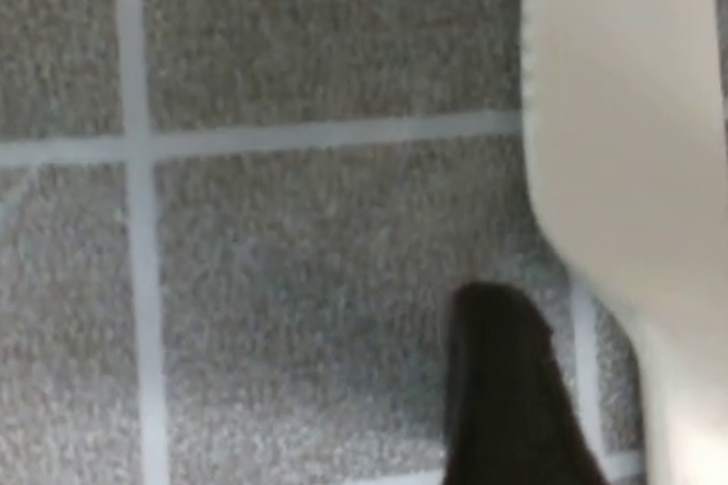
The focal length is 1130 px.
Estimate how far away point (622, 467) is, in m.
0.123
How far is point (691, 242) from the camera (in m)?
0.118
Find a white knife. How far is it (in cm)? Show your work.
Location: (635, 88)
Edge pixels: (521, 81), (719, 68)
Apparent size = √((719 − 521)² + (81 − 68)²) = 198 px
Real size ≈ 2.1 cm
Distance = focal length × real size ÷ apparent size = 1130 × 2.1 ÷ 198 = 12.0 cm
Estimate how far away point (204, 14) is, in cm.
11.5
